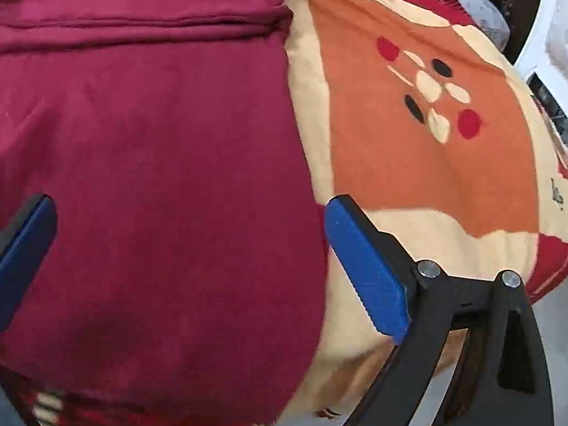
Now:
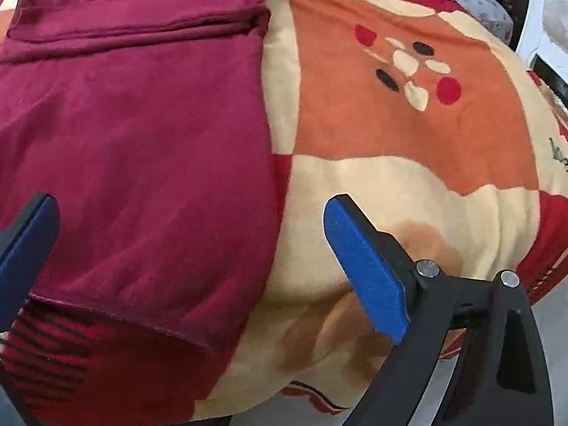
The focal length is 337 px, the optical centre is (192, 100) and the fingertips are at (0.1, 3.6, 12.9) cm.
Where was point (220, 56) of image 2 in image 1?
[240, 66]
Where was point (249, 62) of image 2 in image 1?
[275, 78]
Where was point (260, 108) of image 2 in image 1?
[294, 139]
